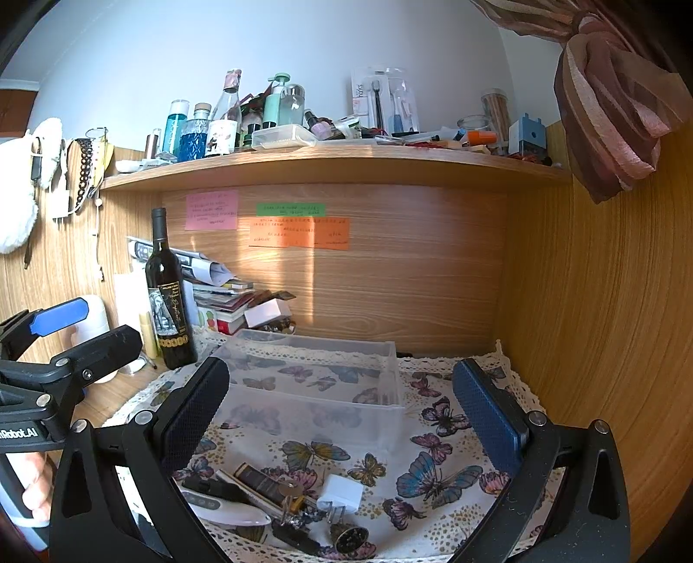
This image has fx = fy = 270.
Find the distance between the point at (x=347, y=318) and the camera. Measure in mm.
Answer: From the viewpoint of this photo, the point at (x=347, y=318) is 535 millimetres away.
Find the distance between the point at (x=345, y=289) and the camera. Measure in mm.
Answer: From the viewpoint of this photo, the point at (x=345, y=289) is 523 millimetres away.
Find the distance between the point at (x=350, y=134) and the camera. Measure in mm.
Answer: From the viewpoint of this photo, the point at (x=350, y=134) is 260 millimetres away.
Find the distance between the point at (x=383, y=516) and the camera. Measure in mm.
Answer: From the viewpoint of this photo, the point at (x=383, y=516) is 180 millimetres away.
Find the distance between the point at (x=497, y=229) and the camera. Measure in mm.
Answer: From the viewpoint of this photo, the point at (x=497, y=229) is 445 millimetres away.
